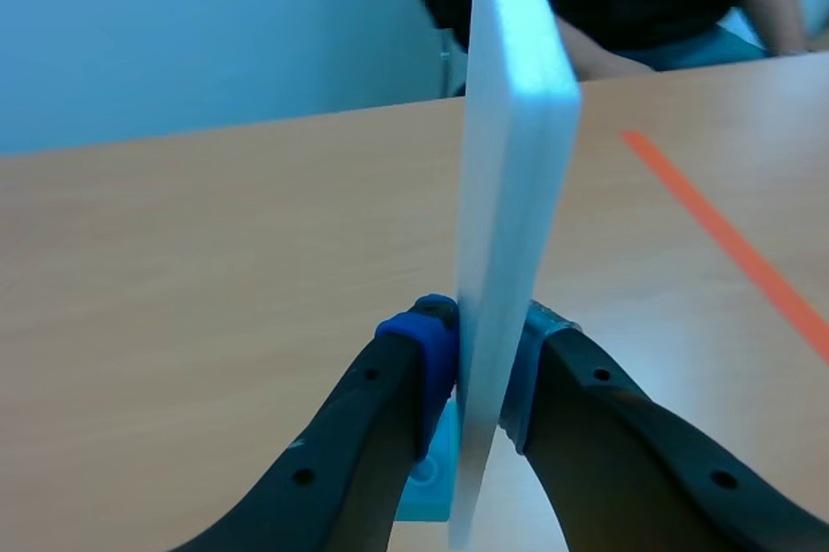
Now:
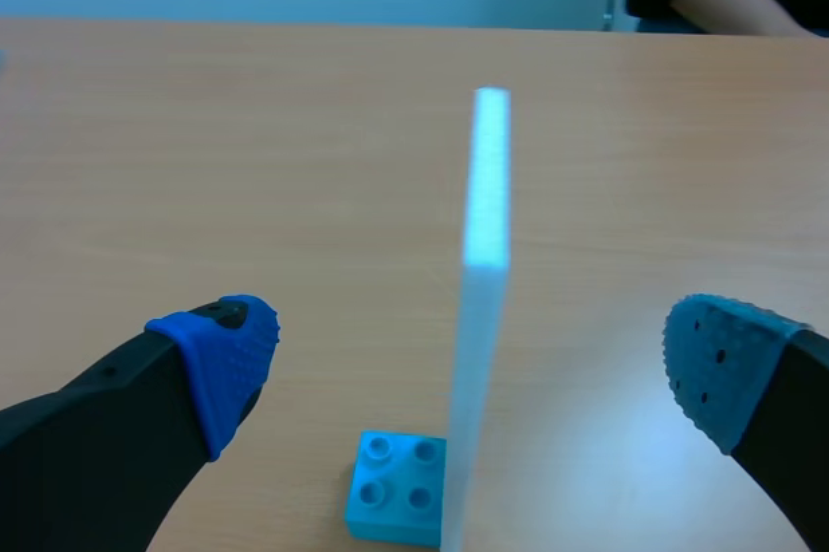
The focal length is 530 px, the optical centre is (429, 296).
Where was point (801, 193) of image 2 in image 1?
[618, 248]
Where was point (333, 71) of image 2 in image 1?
[172, 185]
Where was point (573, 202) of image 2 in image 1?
[405, 297]
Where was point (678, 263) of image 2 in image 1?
hidden
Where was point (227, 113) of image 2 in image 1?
[62, 251]
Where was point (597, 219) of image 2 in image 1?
hidden
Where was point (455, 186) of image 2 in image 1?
[291, 299]
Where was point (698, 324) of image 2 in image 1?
on the gripper
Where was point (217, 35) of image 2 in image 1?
[53, 159]
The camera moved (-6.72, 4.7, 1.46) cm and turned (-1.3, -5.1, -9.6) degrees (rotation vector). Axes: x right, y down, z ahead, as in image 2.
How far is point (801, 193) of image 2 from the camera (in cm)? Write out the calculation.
Match in image 1: (618, 248)
Lens distortion: small
With the camera's turn undone = (618, 248) rotated by (1.3, 5.1, 9.6) degrees = (680, 271)
Parallax in x = 680 − 801 = -121 px
Pixels from centre = 680 − 429 = 251 px
Depth = (focal length × move right − pixels from centre × move ahead) / parallax = (530 × (-6.72) − 251 × 1.46) / (-121) = (-3561.6 − 366.46) / (-121) = -3928.06 / (-121) = 32.5 cm
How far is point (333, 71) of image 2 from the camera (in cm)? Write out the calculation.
Match in image 1: (172, 185)
Lens distortion: small
With the camera's turn undone = (172, 185) rotated by (1.3, 5.1, 9.6) degrees = (249, 140)
Parallax in x = 249 − 333 = -84 px
Pixels from centre = 249 − 429 = -180 px
Depth = (focal length × move right − pixels from centre × move ahead) / parallax = (530 × (-6.72) − (-180) × 1.46) / (-84) = (-3561.6 − (-262.8)) / (-84) = -3298.8 / (-84) = 39.3 cm
